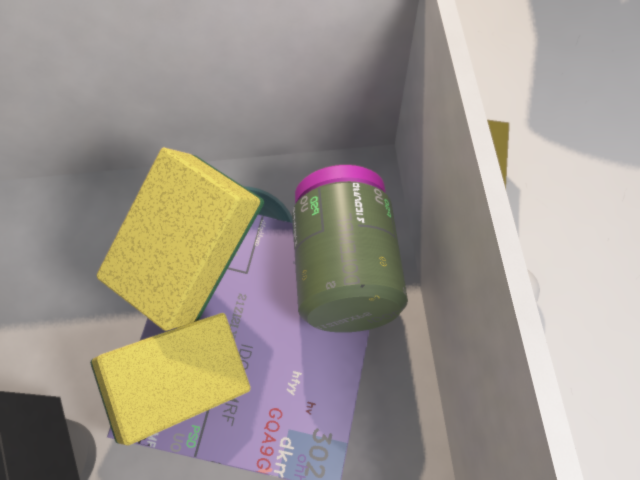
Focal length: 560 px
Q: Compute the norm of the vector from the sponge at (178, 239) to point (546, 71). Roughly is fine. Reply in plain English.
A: It comes to 0.46 m.
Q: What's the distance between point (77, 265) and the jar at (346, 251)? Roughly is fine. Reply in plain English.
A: roughly 0.28 m
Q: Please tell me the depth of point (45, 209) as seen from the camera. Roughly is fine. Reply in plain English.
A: It's about 0.55 m away.
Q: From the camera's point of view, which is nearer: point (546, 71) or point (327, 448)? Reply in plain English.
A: Point (327, 448) sits closer.
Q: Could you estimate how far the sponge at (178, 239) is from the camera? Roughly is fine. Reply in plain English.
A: Roughly 0.36 m from the viewpoint.
